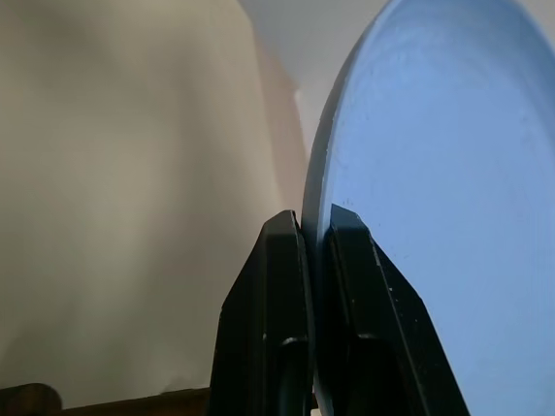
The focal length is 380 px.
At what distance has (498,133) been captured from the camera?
0.170 m

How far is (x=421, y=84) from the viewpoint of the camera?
13.9 centimetres

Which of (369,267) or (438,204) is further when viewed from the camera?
(438,204)

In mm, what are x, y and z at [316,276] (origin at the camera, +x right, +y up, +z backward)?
(8, -13, -75)

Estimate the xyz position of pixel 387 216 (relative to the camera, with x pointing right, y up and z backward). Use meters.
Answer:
(0.036, -0.003, -0.126)

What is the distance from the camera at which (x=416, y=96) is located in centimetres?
13.8

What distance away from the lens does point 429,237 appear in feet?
0.452

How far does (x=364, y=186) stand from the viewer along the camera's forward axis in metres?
0.121

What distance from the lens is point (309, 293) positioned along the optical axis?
0.218 feet

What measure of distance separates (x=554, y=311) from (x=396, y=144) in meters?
0.125

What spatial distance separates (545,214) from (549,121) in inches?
1.76

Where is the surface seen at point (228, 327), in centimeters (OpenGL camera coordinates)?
(-0.8, -2.0, -6.4)

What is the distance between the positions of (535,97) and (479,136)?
0.144ft

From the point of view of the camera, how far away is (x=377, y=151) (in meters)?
0.125

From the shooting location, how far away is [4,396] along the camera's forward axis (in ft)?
0.493

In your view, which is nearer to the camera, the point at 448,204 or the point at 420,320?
the point at 420,320

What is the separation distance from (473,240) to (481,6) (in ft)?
0.301

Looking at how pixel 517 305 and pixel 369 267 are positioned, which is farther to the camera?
pixel 517 305

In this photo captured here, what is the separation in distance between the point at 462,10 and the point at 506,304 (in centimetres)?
12.0

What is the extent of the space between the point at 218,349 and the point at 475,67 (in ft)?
0.511

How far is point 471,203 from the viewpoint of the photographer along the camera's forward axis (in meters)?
0.156
